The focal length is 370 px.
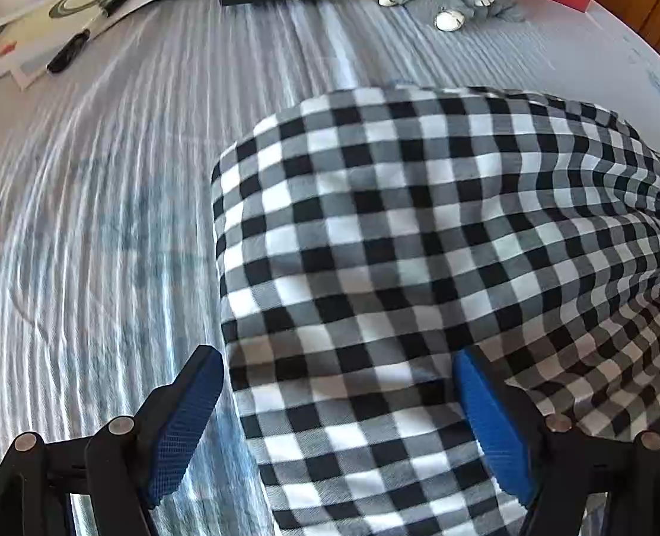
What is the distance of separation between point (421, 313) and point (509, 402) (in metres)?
0.047

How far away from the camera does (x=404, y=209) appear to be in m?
0.130

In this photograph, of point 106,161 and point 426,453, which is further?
point 106,161

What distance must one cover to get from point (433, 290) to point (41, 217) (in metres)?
0.207

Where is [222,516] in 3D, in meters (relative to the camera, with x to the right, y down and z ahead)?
(-0.043, 0.100, 0.118)

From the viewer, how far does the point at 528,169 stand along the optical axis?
0.132 metres

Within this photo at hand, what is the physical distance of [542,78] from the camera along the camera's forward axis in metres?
0.249

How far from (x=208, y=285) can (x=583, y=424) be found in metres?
0.164

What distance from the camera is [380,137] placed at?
0.130 metres

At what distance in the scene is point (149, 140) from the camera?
18.3 centimetres

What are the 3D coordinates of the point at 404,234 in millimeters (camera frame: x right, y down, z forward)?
(27, -12, 129)

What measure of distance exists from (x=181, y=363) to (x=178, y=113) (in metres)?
0.144

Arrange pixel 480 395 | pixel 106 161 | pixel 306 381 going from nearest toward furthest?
pixel 480 395 < pixel 306 381 < pixel 106 161

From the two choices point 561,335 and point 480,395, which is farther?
point 561,335

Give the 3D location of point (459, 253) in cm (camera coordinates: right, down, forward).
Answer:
(4.8, -0.5, 13.1)

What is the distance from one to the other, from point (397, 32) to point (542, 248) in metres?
0.213

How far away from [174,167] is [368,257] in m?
0.119

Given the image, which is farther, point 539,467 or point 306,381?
point 306,381

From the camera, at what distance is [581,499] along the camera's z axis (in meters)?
0.049

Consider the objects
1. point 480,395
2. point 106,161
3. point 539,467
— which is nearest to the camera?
point 539,467

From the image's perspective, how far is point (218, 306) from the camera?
6.02 inches

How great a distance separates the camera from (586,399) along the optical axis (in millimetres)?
108

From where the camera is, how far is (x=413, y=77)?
8.69 inches
